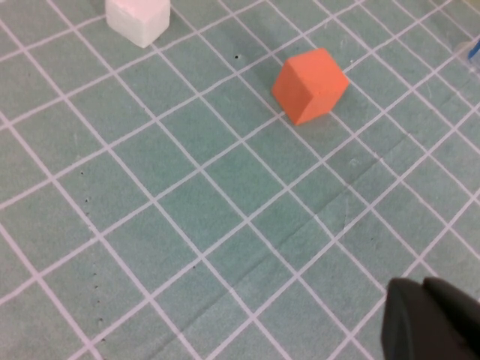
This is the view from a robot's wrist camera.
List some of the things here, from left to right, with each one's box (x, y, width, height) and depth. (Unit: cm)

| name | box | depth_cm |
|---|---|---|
| white cube | [106, 0, 64, 48] | 32.5 |
| orange cube | [272, 49, 77, 76] | 32.1 |

